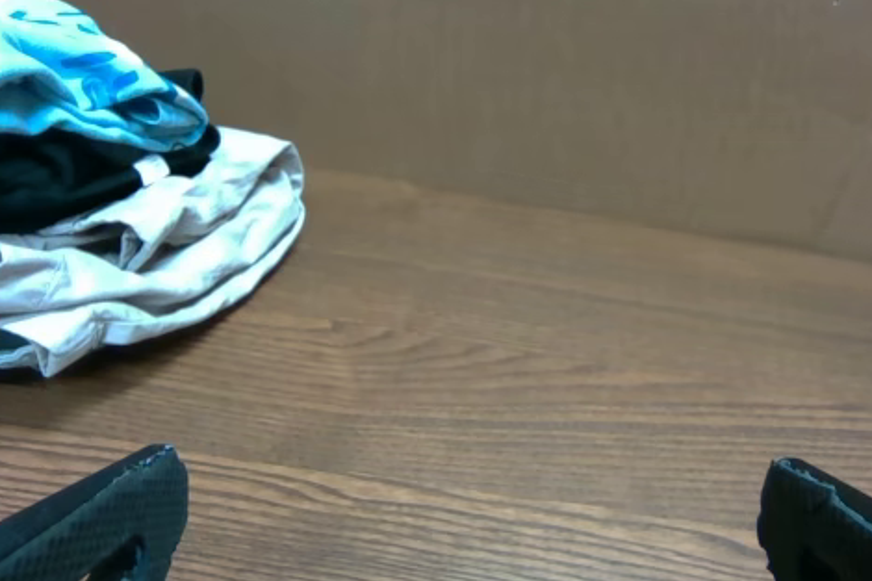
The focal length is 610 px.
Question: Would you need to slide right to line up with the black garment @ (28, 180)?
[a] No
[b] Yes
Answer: [a] No

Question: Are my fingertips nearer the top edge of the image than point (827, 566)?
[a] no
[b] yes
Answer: [b] yes

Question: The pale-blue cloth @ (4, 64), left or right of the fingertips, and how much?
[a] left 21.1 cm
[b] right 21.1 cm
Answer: [a] left 21.1 cm

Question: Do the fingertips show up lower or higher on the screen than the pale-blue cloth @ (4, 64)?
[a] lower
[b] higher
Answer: [a] lower

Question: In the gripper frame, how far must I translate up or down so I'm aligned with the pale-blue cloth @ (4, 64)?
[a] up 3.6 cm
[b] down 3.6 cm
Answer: [a] up 3.6 cm

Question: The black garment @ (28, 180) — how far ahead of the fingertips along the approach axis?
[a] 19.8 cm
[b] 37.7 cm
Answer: [a] 19.8 cm

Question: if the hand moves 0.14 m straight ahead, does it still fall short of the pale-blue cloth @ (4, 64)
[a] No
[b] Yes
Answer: [b] Yes

